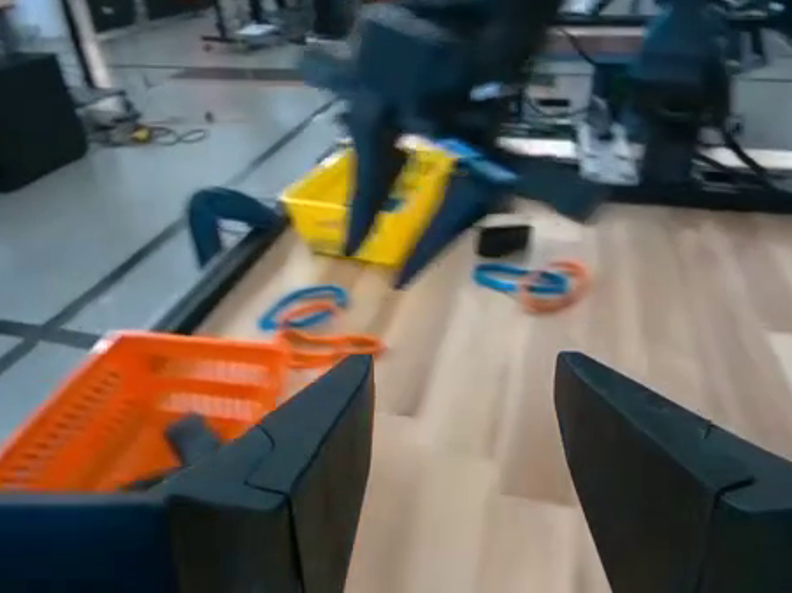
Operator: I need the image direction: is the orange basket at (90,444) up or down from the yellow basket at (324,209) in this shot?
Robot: down
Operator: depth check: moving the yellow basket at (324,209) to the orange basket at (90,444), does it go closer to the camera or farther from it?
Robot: closer
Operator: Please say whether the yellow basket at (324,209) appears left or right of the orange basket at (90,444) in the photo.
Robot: right
